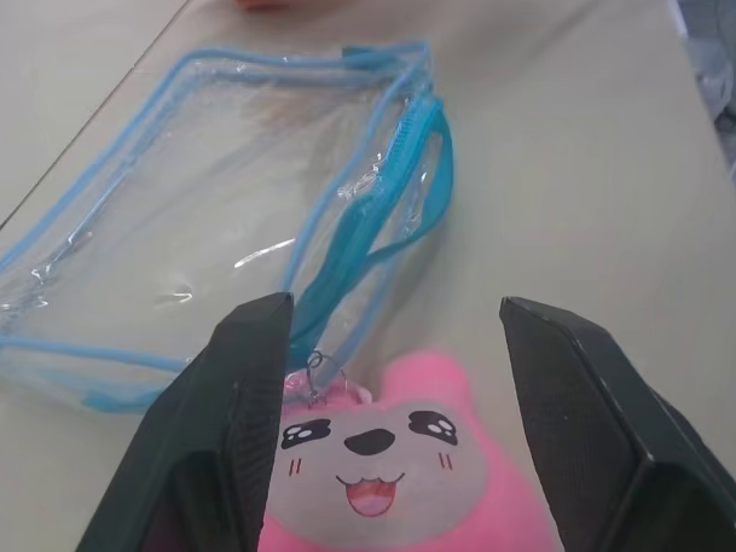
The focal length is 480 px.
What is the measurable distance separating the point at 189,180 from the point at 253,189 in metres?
0.047

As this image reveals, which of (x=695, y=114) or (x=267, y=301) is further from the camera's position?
(x=695, y=114)

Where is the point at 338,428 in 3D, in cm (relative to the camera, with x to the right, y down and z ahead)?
(-0.8, 4.4, 13.8)

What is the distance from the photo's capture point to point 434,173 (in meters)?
0.237

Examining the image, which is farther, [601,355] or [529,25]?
[529,25]

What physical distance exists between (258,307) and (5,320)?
238 mm

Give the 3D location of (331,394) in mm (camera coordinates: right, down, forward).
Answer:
(-12, 40, 163)

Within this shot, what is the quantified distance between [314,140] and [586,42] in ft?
0.655

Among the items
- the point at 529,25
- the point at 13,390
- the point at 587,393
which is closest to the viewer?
the point at 587,393

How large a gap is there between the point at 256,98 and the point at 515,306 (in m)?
0.284

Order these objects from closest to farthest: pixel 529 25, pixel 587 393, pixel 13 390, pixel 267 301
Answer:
pixel 587 393 < pixel 267 301 < pixel 13 390 < pixel 529 25

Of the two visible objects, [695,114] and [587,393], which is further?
[695,114]

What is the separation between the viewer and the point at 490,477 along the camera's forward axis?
12.8 cm

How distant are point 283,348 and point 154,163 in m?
0.269

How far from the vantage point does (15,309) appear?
0.842ft

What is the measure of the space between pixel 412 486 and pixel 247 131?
25.7cm

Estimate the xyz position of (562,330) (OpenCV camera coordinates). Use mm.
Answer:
(31, 9, 76)

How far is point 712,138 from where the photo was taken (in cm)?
25.5

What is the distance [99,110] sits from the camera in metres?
0.355

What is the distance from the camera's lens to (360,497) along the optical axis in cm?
12.0

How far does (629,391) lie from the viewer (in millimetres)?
64

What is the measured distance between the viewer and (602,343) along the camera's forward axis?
72mm

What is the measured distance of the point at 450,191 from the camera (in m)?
0.230
